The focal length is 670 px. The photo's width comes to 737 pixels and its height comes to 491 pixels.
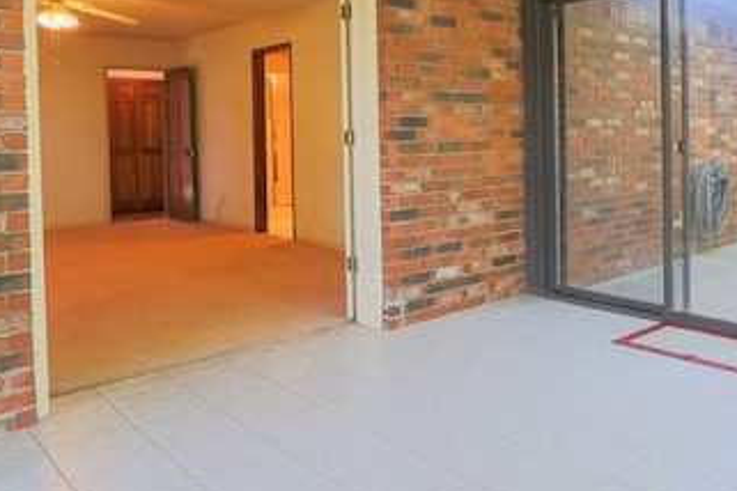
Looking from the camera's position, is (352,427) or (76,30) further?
(76,30)

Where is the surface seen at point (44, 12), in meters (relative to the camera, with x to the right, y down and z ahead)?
(-2.67, -1.97, 5.85)

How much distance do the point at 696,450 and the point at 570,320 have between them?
168 centimetres

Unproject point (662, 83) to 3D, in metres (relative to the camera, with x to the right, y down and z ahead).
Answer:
(1.74, -0.95, 3.70)

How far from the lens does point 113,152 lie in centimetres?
963

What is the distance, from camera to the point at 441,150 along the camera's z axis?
4086 millimetres

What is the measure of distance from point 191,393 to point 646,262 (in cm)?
281

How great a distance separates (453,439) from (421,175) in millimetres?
1806

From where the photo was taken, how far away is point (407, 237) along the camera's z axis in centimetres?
402

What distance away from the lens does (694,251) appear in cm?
386

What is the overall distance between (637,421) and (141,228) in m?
7.14

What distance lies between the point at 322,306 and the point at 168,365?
1.24m

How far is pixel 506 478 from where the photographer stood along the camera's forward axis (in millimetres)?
2314

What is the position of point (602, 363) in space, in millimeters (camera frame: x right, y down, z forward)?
(1158, 574, 3294)

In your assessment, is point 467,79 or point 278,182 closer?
point 467,79

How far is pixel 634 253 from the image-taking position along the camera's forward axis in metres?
4.34

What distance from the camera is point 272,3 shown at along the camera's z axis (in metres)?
6.62

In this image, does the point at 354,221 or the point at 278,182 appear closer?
the point at 354,221

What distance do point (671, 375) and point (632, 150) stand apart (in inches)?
65.0

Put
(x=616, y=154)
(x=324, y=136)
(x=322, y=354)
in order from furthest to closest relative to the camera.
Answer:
(x=324, y=136), (x=616, y=154), (x=322, y=354)

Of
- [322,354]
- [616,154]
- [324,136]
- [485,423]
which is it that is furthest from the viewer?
[324,136]

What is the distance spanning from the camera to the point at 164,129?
960 cm

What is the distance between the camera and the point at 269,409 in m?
3.01
